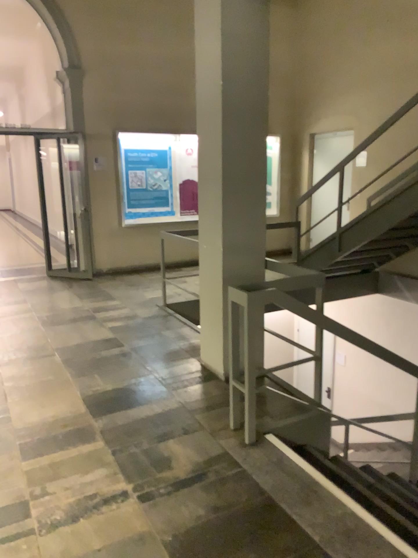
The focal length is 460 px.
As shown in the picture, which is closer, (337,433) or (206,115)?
(206,115)

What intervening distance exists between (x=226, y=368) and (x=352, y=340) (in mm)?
944

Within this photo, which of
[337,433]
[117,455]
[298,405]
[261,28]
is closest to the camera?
[117,455]

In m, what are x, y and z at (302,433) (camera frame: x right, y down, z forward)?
(0.60, 1.02, 2.90)

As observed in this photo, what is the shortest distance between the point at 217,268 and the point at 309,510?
173 cm

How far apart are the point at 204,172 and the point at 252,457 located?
188 centimetres

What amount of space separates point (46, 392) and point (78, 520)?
1385 mm

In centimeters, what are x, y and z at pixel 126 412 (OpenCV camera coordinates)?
(-54, 91, 299)

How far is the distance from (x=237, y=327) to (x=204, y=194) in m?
1.03

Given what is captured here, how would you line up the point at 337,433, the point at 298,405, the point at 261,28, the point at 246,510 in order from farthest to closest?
the point at 337,433, the point at 261,28, the point at 298,405, the point at 246,510

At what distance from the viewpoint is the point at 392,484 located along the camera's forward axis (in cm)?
280

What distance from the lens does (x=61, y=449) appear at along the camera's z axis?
2596mm

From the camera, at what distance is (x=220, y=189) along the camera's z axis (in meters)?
3.23

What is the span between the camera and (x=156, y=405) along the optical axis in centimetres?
307

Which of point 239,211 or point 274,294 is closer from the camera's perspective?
point 274,294

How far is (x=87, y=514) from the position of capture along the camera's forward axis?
2.10 meters

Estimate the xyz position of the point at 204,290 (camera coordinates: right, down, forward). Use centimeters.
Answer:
(-3, 13, 350)

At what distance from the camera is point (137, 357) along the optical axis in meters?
3.89

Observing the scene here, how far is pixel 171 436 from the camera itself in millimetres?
2717

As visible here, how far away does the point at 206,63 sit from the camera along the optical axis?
119 inches

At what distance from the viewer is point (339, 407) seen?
153 inches

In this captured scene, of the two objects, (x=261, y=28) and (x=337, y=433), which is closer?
(x=261, y=28)

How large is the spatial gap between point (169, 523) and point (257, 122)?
2.50 m
